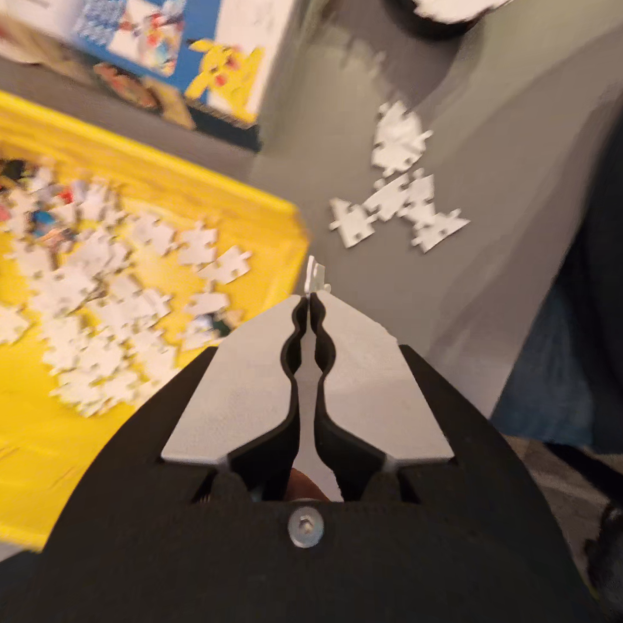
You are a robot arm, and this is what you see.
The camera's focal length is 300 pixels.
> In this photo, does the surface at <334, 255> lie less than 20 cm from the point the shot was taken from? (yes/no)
No.
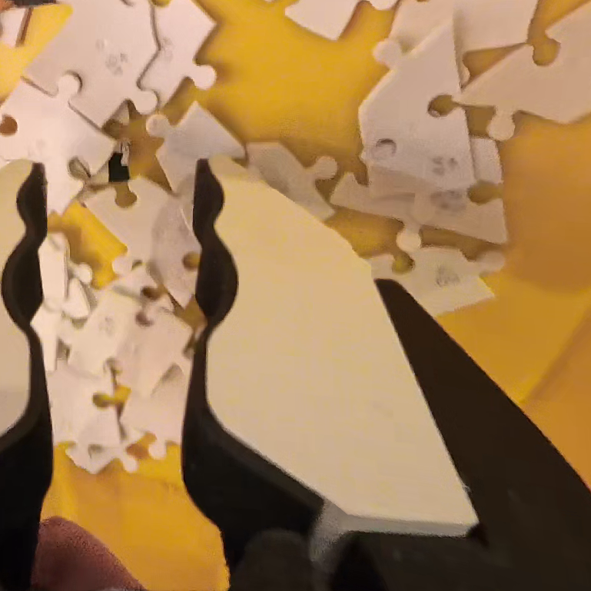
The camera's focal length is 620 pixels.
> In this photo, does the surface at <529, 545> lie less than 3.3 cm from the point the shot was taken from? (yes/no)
No.
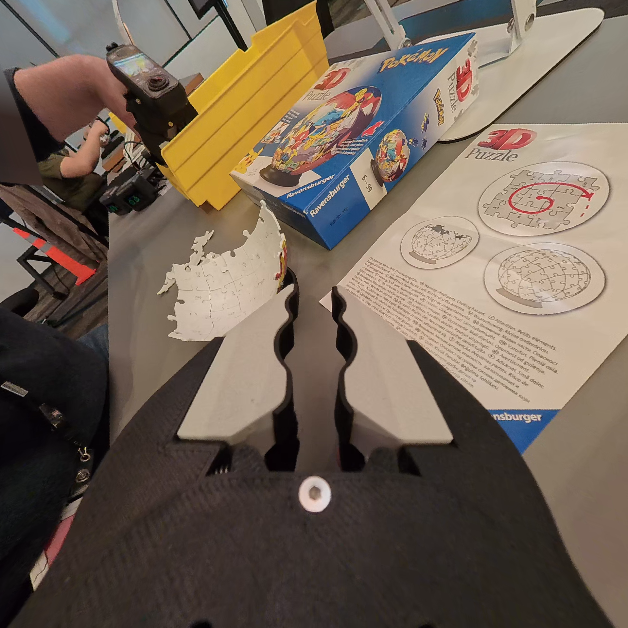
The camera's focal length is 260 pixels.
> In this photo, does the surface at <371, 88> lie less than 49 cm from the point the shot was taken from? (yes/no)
Yes.
